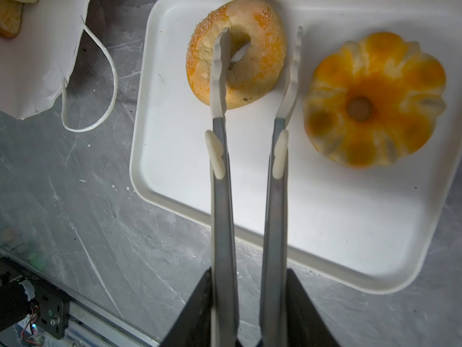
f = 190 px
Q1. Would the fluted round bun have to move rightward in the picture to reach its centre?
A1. no

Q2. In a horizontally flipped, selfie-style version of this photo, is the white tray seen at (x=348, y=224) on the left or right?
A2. left

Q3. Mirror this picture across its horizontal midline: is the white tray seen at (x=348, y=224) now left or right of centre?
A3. right

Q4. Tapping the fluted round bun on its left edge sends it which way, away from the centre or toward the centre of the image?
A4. away from the centre

